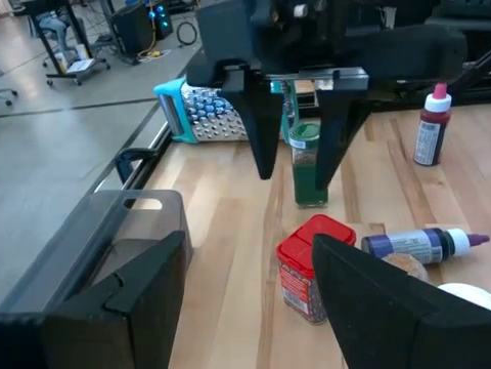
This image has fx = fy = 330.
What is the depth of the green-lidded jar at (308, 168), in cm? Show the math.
Real span ≈ 10.9 cm
Endpoints: (304, 123), (312, 206)
Apparent span = √((312 - 304)² + (206 - 123)²) = 83 px
Depth = focal length × real span / apparent span = 330 × 10.9 / 83 = 43.3 cm
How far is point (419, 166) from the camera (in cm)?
46.4
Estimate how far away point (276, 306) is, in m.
0.341
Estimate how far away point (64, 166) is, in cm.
241.9
